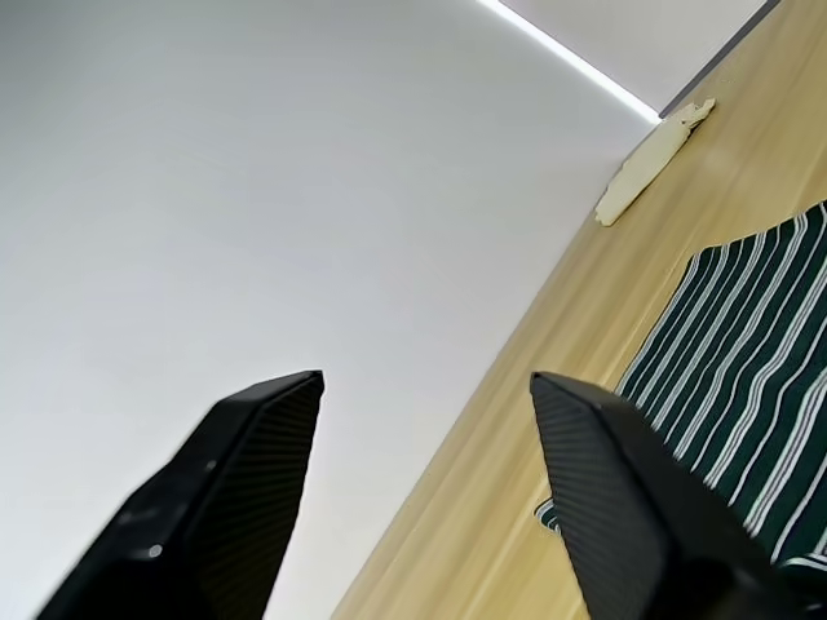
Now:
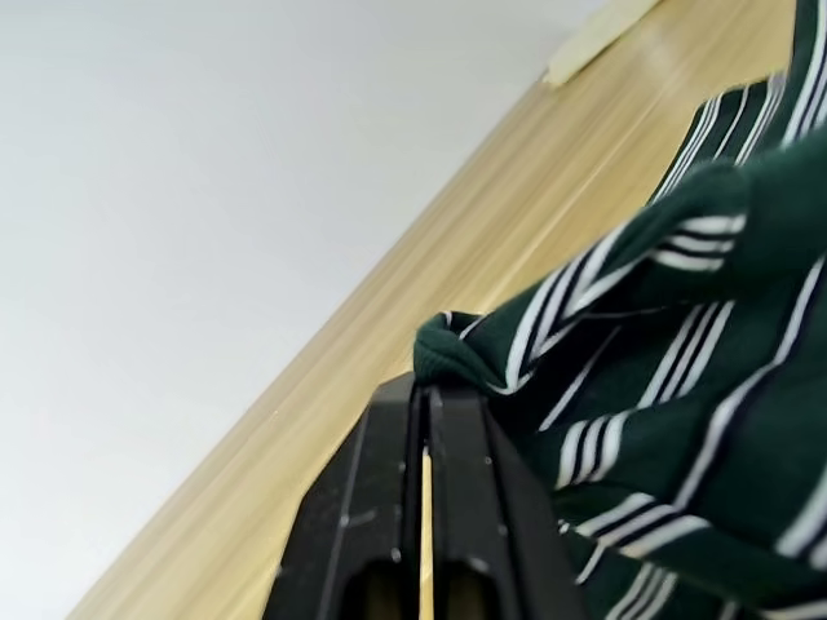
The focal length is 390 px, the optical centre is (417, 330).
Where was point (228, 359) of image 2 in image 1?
[364, 479]
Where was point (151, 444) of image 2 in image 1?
[315, 555]
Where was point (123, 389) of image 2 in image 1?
hidden
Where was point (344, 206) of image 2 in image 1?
[438, 346]
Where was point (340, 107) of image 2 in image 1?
[427, 279]
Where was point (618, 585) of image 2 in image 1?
moved
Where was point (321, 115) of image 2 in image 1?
[414, 287]
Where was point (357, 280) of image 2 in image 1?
[455, 402]
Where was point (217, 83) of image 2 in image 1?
[346, 283]
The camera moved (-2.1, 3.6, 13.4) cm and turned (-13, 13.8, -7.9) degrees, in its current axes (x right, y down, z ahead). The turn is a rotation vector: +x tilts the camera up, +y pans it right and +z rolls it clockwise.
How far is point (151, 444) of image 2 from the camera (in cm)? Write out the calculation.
Same point in image 1: (315, 555)
Lens distortion: small
With the camera's turn undone = (315, 555) rotated by (13, -13.8, 7.9) degrees = (196, 443)
Shift in x = 196 - 151 = 45 px
Pixels from centre = 196 - 417 = -221 px
Depth = (focal length * move right - pixels from centre * move ahead) / shift = (390 * (-2.1) - (-221) * 13.4) / 45 = (-819 - (-2961.4)) / 45 = 2142.4 / 45 = 47.6 cm
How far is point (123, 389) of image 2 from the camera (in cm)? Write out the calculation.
Same point in image 1: hidden, so can't triangulate
Depth ~ 46.6 cm
